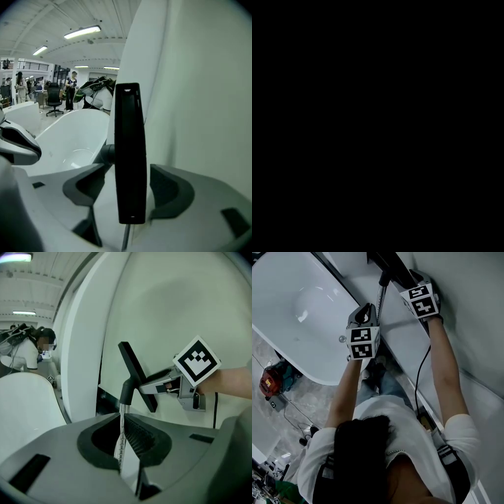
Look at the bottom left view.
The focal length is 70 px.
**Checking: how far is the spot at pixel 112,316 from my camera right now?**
The estimated depth of the spot at pixel 112,316 from the camera is 346 mm.

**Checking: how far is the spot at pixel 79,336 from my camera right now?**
The estimated depth of the spot at pixel 79,336 from the camera is 292 mm.

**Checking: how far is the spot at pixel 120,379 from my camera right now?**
The estimated depth of the spot at pixel 120,379 from the camera is 344 mm.

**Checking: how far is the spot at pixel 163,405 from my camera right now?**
The estimated depth of the spot at pixel 163,405 from the camera is 234 mm.

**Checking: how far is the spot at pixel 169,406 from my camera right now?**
The estimated depth of the spot at pixel 169,406 from the camera is 222 mm.

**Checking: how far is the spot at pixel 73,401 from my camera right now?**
The estimated depth of the spot at pixel 73,401 from the camera is 358 mm.

